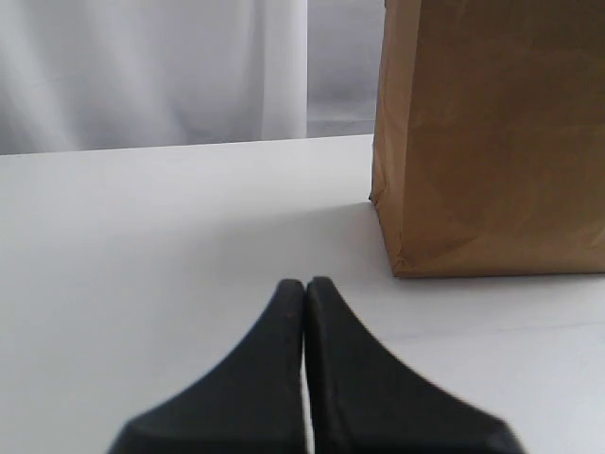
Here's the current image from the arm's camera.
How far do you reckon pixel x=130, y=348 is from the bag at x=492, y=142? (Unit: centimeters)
30.0 cm.
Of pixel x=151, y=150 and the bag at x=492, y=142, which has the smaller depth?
The bag at x=492, y=142.
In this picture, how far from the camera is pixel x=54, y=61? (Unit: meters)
0.632 m.
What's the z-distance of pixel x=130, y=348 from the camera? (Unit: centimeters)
34.6 cm.
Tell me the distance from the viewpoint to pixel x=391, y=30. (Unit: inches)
14.4 in.
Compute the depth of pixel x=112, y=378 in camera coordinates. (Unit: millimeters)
323 mm.
